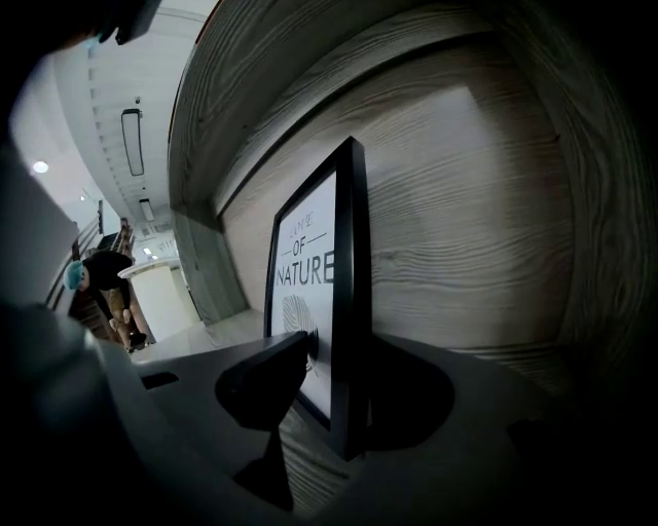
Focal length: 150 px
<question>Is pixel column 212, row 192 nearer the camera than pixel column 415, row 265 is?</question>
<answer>No.</answer>
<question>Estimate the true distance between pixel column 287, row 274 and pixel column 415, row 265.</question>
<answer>11.3 centimeters.</answer>
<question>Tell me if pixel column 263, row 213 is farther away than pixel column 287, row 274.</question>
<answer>Yes.</answer>
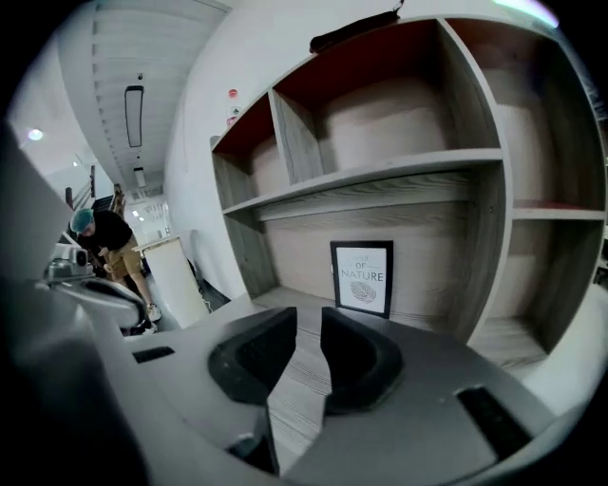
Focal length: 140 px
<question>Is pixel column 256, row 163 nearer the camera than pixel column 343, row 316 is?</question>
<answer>No.</answer>
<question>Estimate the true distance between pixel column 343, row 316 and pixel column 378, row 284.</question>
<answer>28.1 centimeters.</answer>
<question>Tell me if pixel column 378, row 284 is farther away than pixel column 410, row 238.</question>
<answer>Yes.</answer>
